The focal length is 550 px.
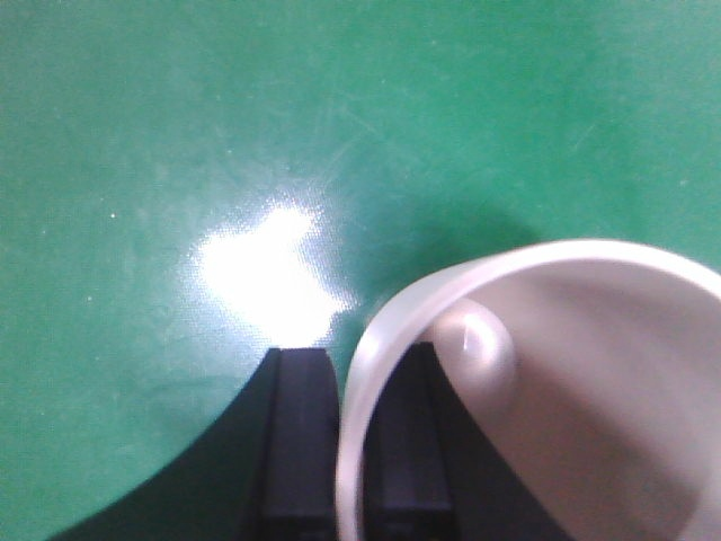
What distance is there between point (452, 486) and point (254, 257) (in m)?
0.138

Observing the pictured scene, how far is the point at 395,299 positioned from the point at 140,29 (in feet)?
0.516

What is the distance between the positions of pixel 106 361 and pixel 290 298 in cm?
6.8

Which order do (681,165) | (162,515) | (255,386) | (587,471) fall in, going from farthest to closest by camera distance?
1. (681,165)
2. (587,471)
3. (255,386)
4. (162,515)

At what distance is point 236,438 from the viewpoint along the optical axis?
8.1 cm

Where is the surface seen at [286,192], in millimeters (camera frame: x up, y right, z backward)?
(19, -22, -200)

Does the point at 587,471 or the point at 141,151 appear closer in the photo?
the point at 587,471

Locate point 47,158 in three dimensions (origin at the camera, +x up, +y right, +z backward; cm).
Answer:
(3.2, -11.0, -20.5)

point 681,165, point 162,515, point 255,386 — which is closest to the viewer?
point 162,515

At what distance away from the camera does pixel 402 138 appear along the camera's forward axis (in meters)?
0.199

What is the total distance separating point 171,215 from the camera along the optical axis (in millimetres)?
201

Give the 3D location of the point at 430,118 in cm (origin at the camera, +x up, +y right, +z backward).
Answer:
(4.5, 3.0, -19.9)

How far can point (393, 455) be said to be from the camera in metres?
0.079

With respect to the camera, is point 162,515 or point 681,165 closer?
point 162,515

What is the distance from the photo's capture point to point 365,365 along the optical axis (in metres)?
0.088

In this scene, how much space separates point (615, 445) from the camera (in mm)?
127

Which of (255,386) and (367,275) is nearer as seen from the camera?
(255,386)

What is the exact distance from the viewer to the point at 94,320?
7.84 inches

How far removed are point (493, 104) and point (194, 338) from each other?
0.135 m

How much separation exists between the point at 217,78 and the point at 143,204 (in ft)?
0.175

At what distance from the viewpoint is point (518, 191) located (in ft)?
0.641

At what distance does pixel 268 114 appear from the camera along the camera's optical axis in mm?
202

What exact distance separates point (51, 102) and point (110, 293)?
0.245 ft
